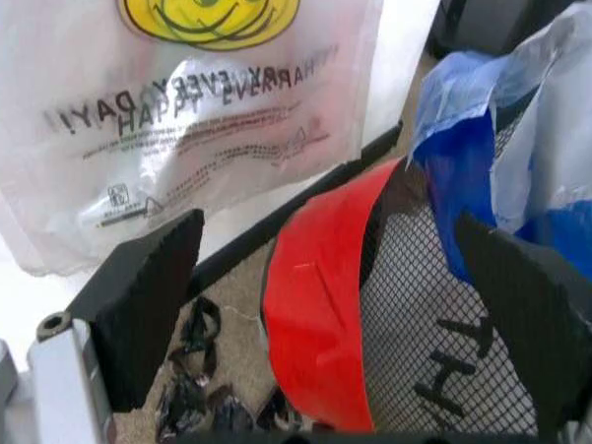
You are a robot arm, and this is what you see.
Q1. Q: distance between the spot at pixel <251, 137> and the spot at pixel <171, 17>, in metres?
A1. 0.106 metres

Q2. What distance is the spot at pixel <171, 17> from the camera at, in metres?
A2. 0.241 metres from the camera.

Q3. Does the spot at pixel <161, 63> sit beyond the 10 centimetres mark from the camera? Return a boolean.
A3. True

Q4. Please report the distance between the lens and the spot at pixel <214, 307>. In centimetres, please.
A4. The depth is 52.1 centimetres.

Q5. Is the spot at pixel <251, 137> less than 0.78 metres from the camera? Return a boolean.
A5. True

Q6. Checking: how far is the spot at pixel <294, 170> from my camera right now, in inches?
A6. It's roughly 14.9 inches from the lens.

